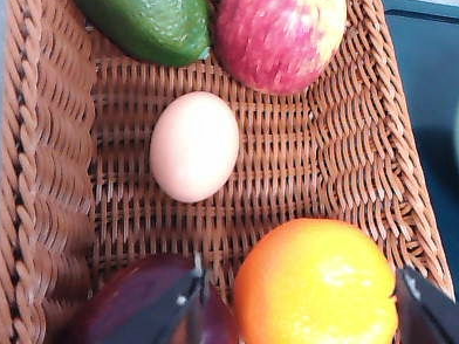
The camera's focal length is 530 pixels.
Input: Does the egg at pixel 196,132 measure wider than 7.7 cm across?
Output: No
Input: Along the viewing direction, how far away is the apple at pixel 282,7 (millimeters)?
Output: 269 mm
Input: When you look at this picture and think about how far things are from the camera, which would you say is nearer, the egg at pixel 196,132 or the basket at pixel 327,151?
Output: The egg
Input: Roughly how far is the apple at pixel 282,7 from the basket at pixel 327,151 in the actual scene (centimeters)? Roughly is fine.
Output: 9 cm
